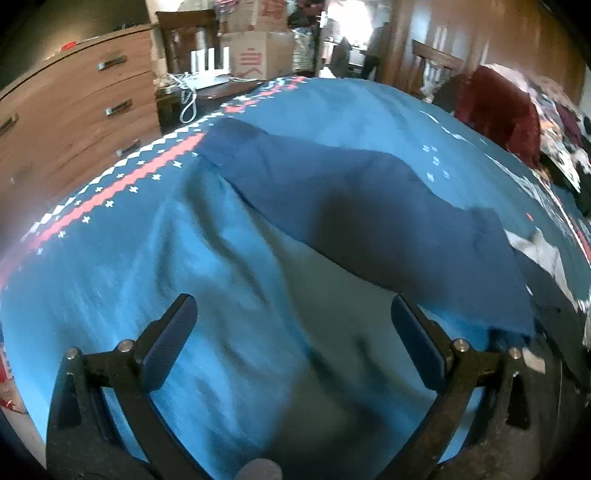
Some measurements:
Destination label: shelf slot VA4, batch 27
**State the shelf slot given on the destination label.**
Shelf slot VA4

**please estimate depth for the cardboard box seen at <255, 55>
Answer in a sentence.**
The cardboard box seen at <255, 55> sits about 94.5 cm away.

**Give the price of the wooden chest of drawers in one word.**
Unknown

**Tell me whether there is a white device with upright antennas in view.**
Yes, there is.

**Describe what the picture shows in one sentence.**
A two-fingered black gripper is held over a bed with a blue cover and a dark navy piece of fabric on it, in a room with wooden drawers, boxes and a pile of clothes.

